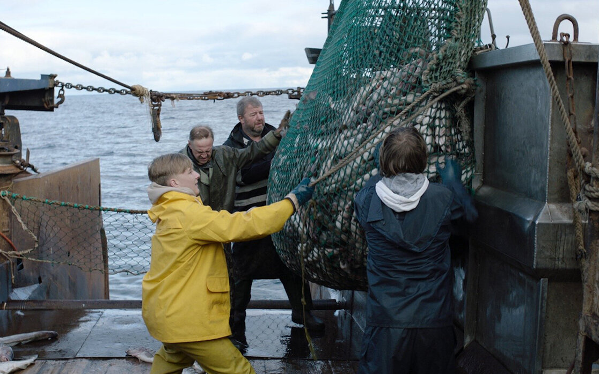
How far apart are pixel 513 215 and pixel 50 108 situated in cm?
596

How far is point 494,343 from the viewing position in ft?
10.8

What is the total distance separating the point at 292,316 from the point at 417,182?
270 centimetres

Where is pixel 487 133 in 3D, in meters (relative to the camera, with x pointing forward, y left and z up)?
(3.39, -0.97, 0.28)

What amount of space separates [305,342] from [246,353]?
1.51 feet

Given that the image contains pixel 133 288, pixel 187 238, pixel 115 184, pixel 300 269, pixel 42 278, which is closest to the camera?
pixel 187 238

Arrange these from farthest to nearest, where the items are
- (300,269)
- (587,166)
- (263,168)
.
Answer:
(263,168)
(300,269)
(587,166)

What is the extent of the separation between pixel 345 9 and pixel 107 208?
2.77 metres

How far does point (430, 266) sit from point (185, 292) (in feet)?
3.85

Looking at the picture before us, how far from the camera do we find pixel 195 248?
3.19 meters

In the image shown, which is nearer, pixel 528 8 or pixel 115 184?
pixel 528 8

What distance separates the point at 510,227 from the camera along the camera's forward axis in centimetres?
299

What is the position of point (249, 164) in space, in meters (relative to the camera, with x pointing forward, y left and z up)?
(4.96, 0.38, 0.17)

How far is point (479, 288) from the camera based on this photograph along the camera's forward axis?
11.4 ft

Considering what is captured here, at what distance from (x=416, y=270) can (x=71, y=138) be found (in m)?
44.7

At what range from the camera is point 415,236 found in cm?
284

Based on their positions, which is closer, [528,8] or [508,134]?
[528,8]

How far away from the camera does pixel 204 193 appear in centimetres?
459

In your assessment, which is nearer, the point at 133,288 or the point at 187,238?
the point at 187,238

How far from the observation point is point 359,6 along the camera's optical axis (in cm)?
385

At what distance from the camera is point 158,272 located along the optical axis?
3.24 meters

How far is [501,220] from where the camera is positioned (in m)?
3.08

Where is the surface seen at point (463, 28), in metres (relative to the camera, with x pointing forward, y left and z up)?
(3.24, -0.81, 0.78)
